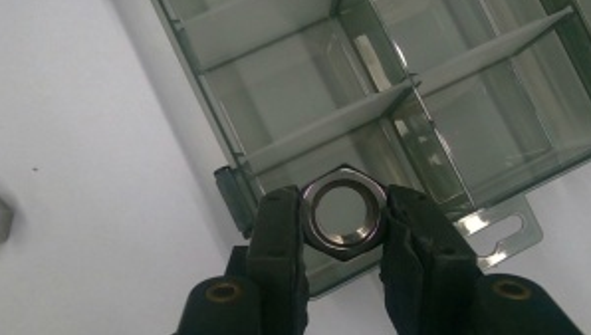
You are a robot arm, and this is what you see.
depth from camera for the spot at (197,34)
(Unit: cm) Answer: Approximately 15.2 centimetres
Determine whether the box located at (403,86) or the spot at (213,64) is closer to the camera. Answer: The box located at (403,86)
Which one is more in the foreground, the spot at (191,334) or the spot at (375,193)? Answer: The spot at (191,334)
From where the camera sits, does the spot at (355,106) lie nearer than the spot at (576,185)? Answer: Yes
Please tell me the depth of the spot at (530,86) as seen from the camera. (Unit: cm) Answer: Approximately 18.7 centimetres
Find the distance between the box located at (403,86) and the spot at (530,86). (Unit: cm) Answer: Approximately 8.2 centimetres
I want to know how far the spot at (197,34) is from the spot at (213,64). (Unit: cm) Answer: Approximately 2.8 centimetres
